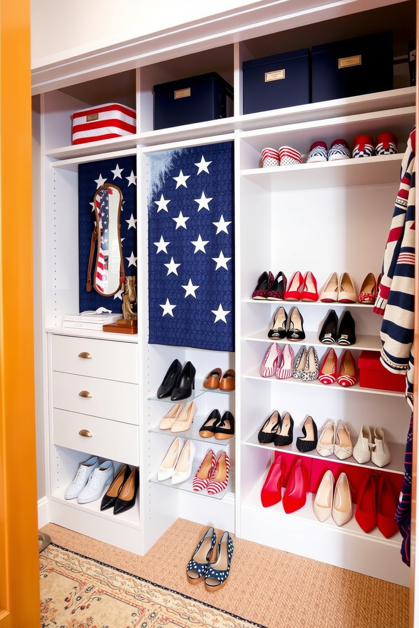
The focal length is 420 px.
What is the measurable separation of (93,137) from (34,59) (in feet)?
1.88

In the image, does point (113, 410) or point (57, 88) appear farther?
point (113, 410)

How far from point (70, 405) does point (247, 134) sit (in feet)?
5.42

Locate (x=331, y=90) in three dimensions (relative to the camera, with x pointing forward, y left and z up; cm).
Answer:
(167, -49, 89)

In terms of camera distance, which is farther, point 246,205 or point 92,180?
point 92,180

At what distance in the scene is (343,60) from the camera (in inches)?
64.5

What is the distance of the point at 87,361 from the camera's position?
2.20 m

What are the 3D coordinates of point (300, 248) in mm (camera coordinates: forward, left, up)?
(2240, -488, 353)

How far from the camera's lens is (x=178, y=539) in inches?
84.7

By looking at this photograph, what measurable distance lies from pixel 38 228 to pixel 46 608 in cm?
179

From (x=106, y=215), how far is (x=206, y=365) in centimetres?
101

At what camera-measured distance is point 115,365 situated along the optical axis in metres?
2.12

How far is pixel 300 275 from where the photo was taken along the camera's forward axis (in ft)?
7.14

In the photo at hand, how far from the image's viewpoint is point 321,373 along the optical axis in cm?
201

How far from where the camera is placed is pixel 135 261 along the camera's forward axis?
7.36ft

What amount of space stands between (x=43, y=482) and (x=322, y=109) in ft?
7.70

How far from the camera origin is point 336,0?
1.18 meters

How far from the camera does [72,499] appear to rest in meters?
2.28

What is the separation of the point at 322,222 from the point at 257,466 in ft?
4.36

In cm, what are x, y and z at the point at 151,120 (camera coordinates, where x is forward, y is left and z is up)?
(206, 28, 96)
